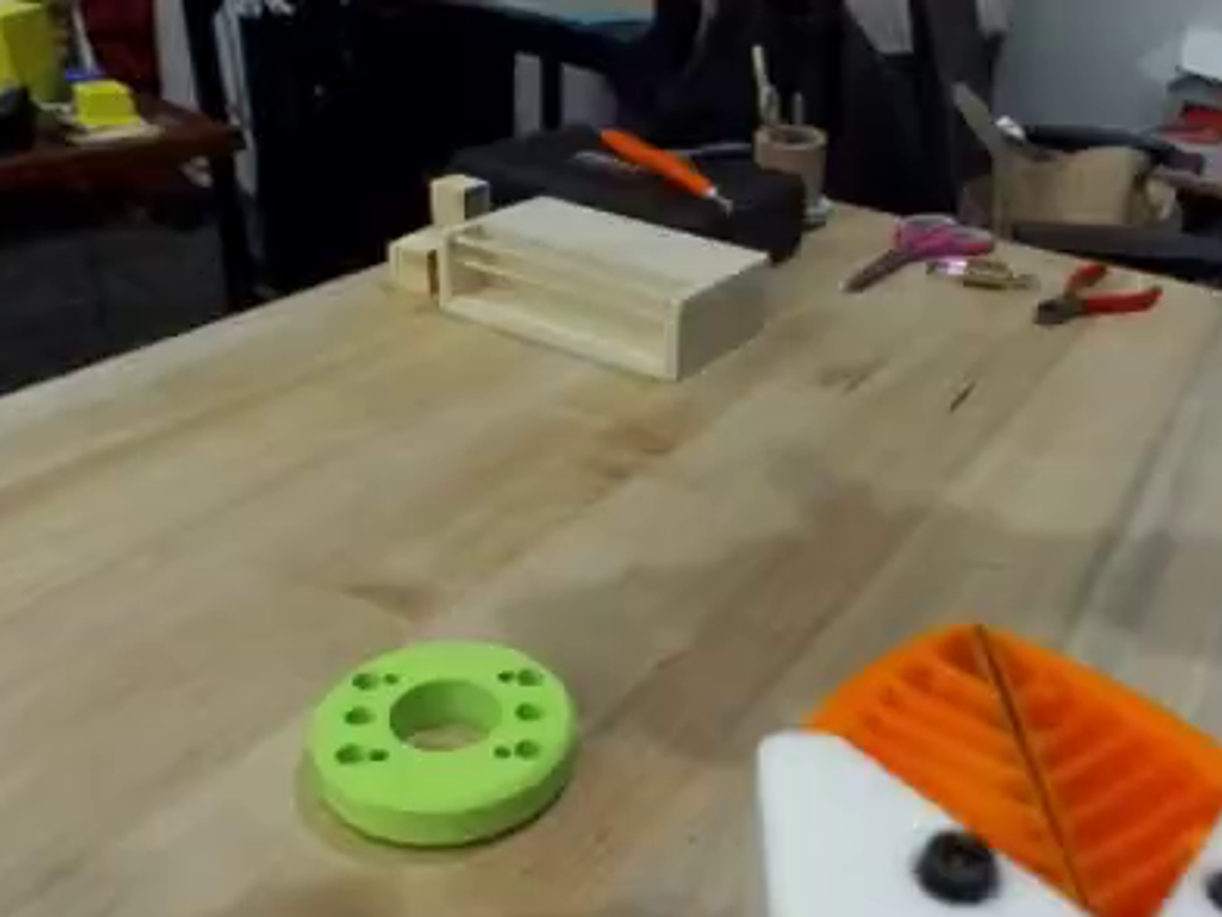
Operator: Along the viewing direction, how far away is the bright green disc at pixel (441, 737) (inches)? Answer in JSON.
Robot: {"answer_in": 15.9}
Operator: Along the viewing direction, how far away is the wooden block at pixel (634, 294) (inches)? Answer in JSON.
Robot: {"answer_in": 26.5}
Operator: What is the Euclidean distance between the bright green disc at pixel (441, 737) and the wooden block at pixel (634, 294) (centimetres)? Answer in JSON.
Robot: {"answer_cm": 35.2}
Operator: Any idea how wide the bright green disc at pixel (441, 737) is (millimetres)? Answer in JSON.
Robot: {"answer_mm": 85}
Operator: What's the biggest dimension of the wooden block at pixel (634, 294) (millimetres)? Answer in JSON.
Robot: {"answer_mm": 212}
